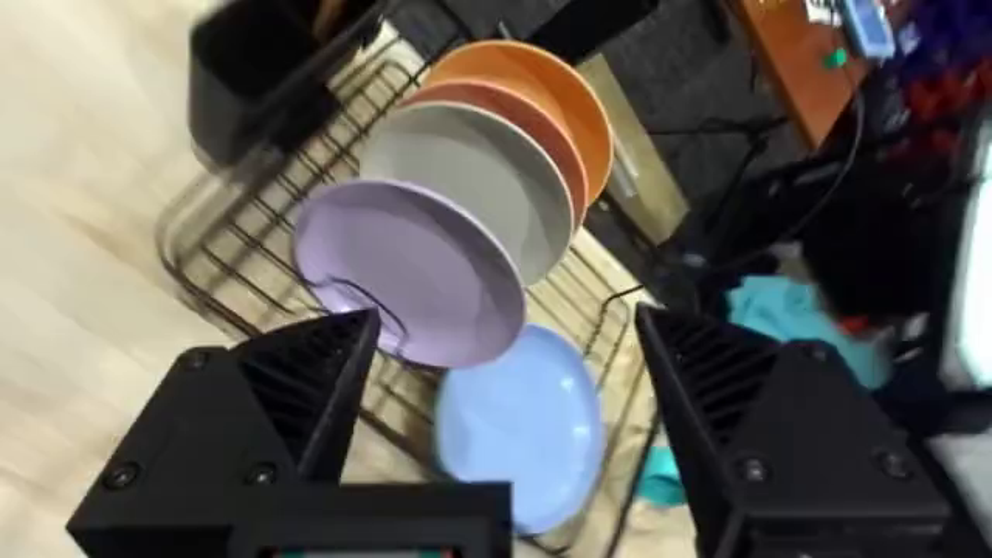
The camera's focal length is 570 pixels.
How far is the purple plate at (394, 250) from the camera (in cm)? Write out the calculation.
Real size ~ 16.1 cm
Edges: (312, 198), (510, 344)
Apparent size = sqrt((510 - 312)**2 + (344 - 198)**2) = 246 px
Depth = focal length * real size / apparent size = 570 * 16.1 / 246 = 37.3 cm
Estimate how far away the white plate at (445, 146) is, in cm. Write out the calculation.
Real size ~ 16.1 cm
Edges: (388, 118), (570, 236)
Apparent size = sqrt((570 - 388)**2 + (236 - 118)**2) = 217 px
Depth = focal length * real size / apparent size = 570 * 16.1 / 217 = 42.3 cm
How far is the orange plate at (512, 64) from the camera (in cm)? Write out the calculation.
Real size ~ 14.8 cm
Edges: (461, 48), (611, 157)
Apparent size = sqrt((611 - 461)**2 + (157 - 48)**2) = 185 px
Depth = focal length * real size / apparent size = 570 * 14.8 / 185 = 45.6 cm
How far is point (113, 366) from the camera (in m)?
0.37
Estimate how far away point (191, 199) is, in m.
0.41
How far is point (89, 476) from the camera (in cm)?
35.2
